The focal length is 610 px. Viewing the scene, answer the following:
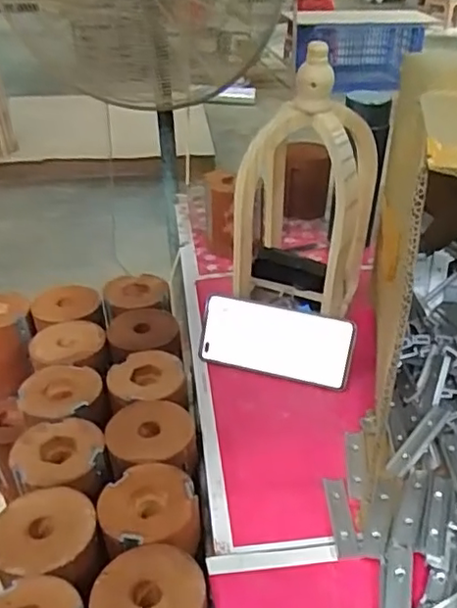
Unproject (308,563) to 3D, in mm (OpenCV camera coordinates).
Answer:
(63, 205, 463)

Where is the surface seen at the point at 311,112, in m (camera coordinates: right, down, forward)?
(0.078, -0.178, 0.574)

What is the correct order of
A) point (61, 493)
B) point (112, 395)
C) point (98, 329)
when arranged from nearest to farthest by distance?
1. point (61, 493)
2. point (112, 395)
3. point (98, 329)

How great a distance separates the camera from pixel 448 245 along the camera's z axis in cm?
67.6

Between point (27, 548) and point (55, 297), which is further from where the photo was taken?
point (55, 297)

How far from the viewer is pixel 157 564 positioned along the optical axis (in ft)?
1.425

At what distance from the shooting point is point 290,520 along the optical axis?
49.7 cm

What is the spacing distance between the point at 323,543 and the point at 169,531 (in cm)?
12.4

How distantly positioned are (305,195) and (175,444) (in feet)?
1.767

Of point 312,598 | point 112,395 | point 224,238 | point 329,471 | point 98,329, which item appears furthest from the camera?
point 224,238

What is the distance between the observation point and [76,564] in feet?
1.449

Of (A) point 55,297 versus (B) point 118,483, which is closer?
(B) point 118,483

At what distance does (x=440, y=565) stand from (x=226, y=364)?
1.003ft

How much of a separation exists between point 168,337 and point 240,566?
0.279 m

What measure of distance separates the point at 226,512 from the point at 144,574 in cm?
9.6

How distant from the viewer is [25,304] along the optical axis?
0.739 metres

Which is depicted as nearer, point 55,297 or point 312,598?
point 312,598

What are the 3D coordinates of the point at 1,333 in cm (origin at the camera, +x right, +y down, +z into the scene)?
(-25.7, 3.5, 71.3)

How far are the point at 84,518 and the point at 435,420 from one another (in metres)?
0.312

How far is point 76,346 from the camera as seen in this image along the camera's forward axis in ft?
2.186

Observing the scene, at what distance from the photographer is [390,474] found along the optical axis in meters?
0.519

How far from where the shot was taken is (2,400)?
729 mm

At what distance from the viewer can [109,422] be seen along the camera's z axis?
0.559m
